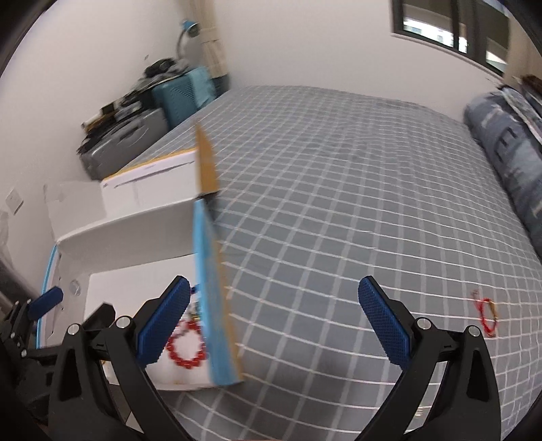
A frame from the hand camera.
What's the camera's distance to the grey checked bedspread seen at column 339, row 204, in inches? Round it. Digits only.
17
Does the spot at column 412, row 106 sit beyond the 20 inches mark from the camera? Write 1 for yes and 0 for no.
1
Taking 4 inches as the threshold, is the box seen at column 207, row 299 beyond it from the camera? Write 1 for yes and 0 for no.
1
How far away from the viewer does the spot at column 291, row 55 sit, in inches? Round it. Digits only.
34
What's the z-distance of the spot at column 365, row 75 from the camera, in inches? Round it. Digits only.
32
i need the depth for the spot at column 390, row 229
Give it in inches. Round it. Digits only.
14
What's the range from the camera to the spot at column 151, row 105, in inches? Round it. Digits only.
32
